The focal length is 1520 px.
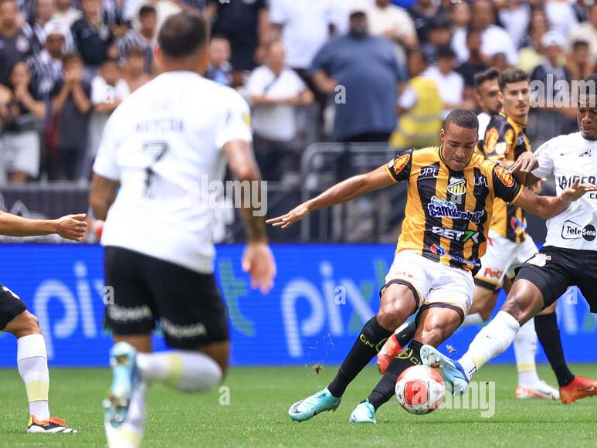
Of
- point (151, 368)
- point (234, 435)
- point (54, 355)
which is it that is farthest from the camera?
point (54, 355)

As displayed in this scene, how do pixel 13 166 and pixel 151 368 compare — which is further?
pixel 13 166

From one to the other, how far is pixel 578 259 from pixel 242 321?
272 inches

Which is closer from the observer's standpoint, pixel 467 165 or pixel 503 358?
pixel 467 165

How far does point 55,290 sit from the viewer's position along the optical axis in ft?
55.8

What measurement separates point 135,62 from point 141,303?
1095 cm

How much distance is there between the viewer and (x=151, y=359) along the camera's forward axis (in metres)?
7.00

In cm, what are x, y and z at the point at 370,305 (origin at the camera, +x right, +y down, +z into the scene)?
(82, 93, 1741)

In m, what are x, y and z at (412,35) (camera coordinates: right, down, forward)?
(1.51, -2.49, 20.20)

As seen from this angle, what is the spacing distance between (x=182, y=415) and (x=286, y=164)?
733 cm

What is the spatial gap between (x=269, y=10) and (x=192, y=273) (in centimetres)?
1308

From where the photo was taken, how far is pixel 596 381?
14.5 m

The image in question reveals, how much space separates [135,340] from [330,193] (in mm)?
3528

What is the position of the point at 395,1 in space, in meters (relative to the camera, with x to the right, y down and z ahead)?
(1.34, -3.06, 21.04)

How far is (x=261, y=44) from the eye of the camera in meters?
19.5

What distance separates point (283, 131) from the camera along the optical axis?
1897cm

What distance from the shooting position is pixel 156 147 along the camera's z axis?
7189mm

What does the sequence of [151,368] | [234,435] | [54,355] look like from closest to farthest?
1. [151,368]
2. [234,435]
3. [54,355]

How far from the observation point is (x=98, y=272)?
17.1 meters

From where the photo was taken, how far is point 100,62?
18.8 metres

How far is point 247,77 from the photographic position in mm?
19298

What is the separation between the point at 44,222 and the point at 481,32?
38.8 feet

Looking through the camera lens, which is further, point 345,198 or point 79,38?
point 79,38
